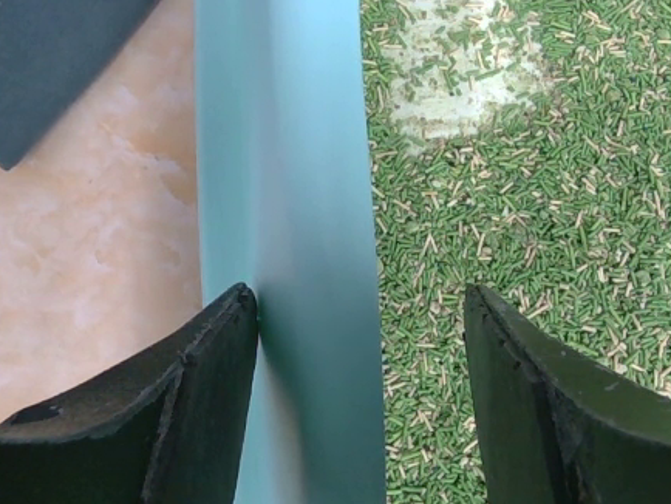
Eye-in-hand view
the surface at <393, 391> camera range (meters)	0.254
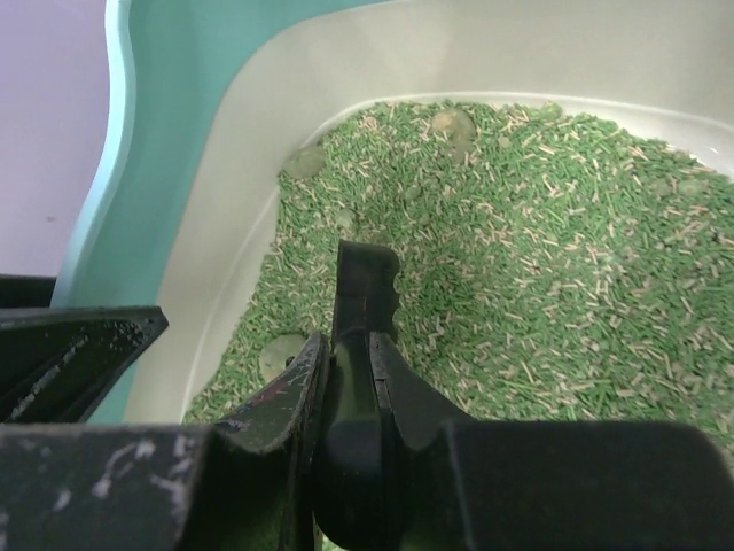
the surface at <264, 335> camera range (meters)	0.303
